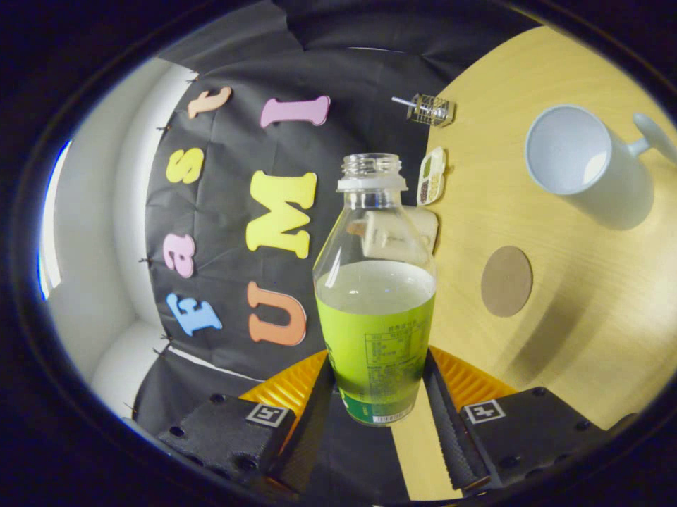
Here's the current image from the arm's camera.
What depth does the camera see the point at (215, 315) at?
Options: 0.490 m | 0.243 m | 0.987 m | 0.120 m
=> 0.987 m
Depth of the point at (247, 362) from the viewer?
Options: 0.992 m | 0.601 m
=> 0.992 m
Is the point at (278, 136) set back farther from the camera than the point at (363, 270)?
Options: No | Yes
=> Yes
Does the gap between the lens and the point at (218, 274) exceed 0.7 m?
Options: Yes | No
=> Yes
Give me the depth of the point at (296, 183).
Options: 1.715 m | 0.804 m | 0.377 m | 3.657 m
=> 0.804 m
